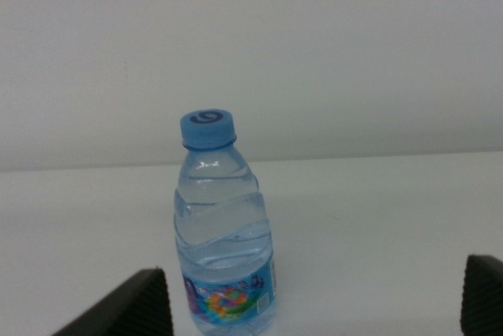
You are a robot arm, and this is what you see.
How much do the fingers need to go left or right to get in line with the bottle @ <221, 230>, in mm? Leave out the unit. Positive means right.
-55
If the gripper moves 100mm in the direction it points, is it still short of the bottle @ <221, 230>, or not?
Yes
